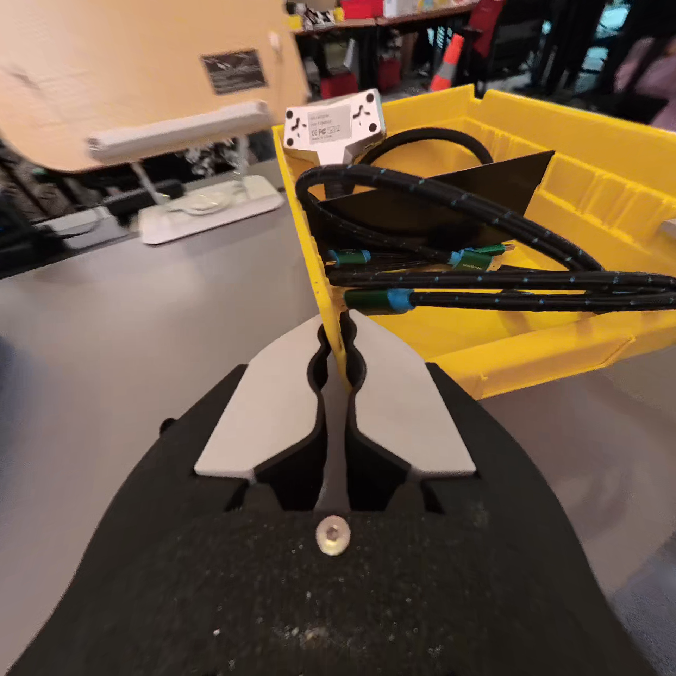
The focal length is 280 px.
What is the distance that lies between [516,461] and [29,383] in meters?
0.391

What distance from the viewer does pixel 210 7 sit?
1.074 ft

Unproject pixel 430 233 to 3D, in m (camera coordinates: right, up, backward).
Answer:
(0.078, 0.089, -0.241)

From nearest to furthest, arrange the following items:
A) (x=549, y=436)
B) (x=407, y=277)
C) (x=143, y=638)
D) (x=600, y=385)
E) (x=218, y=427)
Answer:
1. (x=143, y=638)
2. (x=218, y=427)
3. (x=407, y=277)
4. (x=549, y=436)
5. (x=600, y=385)

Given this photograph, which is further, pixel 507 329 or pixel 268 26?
pixel 268 26

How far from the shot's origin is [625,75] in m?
1.320

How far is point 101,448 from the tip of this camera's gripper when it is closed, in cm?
21.9

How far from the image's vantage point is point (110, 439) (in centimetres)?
22.4

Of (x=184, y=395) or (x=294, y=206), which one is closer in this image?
(x=294, y=206)

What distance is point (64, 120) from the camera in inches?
11.92

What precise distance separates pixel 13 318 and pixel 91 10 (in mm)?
344

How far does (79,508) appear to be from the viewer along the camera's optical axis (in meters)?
0.192

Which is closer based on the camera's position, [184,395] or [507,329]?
[507,329]

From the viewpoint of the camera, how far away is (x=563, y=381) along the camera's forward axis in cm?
22.0

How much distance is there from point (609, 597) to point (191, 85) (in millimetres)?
564

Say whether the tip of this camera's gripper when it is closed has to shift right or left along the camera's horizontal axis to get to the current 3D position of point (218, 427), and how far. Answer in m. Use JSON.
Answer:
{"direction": "left", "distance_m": 0.029}

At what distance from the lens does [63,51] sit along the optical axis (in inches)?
11.48

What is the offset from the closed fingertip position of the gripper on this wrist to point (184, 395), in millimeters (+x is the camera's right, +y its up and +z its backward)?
(-130, -60, -101)

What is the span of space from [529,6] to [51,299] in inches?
124.84

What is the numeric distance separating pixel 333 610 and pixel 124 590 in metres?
0.032

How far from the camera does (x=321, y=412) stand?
0.077 meters

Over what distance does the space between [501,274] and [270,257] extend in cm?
30.6

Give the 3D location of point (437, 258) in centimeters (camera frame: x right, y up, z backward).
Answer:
(8.3, 6.6, -23.7)

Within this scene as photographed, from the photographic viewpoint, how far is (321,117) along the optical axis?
0.257 meters

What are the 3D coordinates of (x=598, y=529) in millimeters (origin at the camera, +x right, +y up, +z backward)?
(147, -108, -160)

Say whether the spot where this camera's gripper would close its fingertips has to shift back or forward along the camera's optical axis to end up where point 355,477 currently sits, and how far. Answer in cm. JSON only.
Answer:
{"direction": "forward", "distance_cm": 4.2}

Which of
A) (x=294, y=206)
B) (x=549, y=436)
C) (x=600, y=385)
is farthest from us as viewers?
(x=600, y=385)
